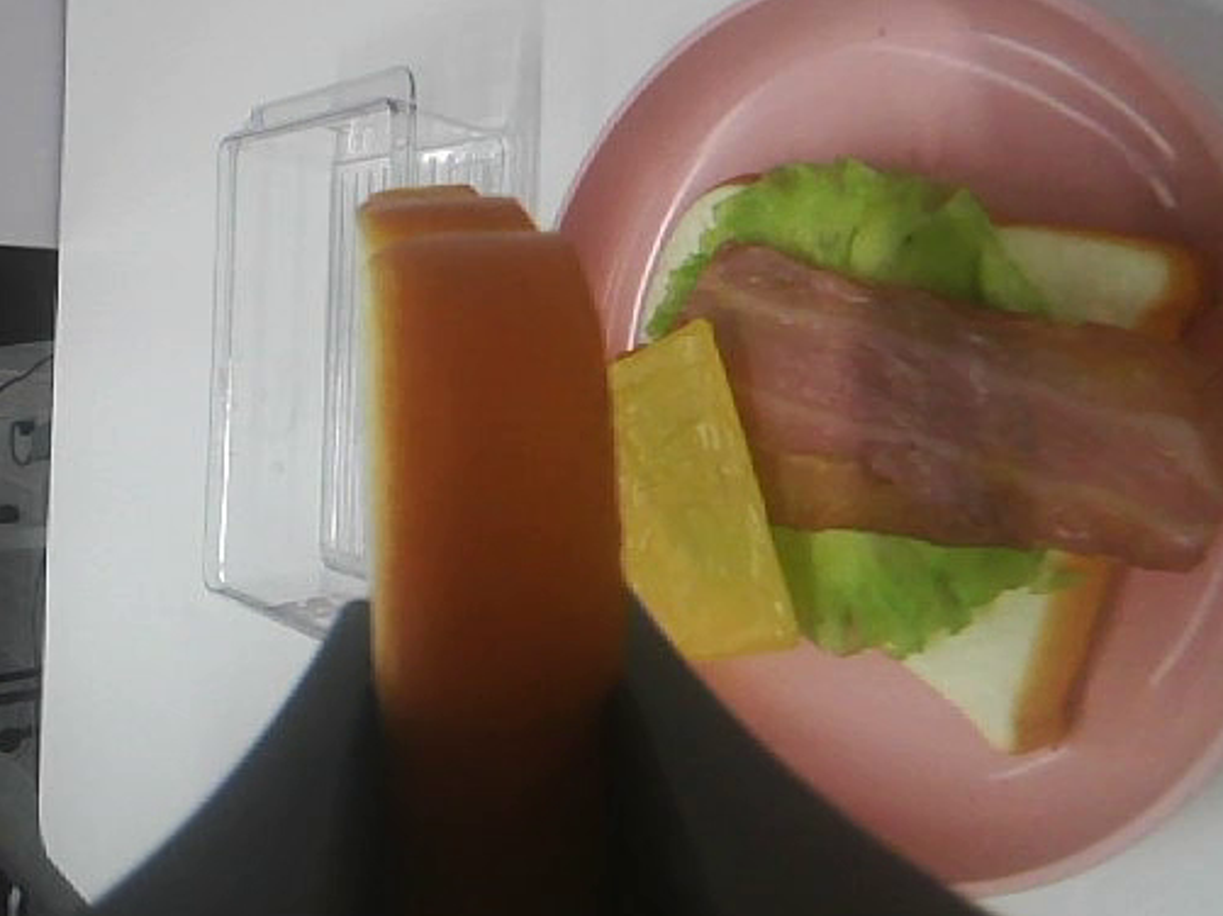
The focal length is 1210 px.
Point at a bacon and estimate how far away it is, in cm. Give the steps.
Pixel: (951, 410)
Edge pixels: (929, 539), (981, 311)
Span in pixels = sqrt((981 - 929)**2 + (539 - 311)**2) = 234 px
Real span ~ 4.8 cm
Depth = focal length * real span / span in pixels = 1210 * 4.8 / 234 = 24.8 cm
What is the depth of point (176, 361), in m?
0.645
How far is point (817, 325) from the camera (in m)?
0.281
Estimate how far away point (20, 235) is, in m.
0.796
